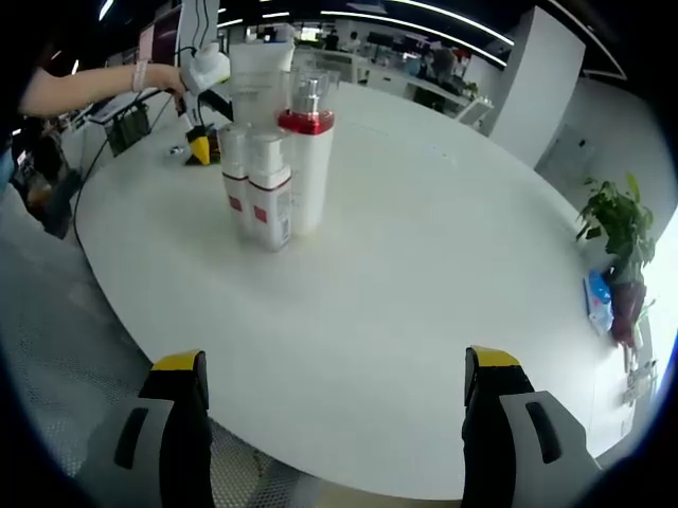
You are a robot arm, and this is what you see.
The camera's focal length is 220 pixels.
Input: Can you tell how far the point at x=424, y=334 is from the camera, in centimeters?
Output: 19.0 cm
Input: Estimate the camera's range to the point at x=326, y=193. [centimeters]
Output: 29.0 cm
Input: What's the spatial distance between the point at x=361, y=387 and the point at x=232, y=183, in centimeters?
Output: 19.7 cm
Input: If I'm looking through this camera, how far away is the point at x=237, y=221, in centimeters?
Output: 20.6 cm
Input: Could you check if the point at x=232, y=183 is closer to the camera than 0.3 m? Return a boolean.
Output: true
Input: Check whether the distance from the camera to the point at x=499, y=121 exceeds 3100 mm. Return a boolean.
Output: false
